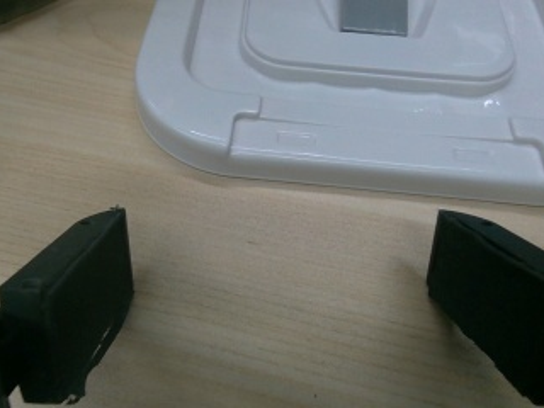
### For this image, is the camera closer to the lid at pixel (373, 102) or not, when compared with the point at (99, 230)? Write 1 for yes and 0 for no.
0

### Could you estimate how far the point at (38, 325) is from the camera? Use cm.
5.5 cm

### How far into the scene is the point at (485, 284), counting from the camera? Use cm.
7.5 cm

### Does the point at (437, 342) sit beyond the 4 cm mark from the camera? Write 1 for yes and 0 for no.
1

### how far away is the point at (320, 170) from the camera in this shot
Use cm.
11.2 cm

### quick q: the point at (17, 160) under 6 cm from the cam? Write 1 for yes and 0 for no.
0

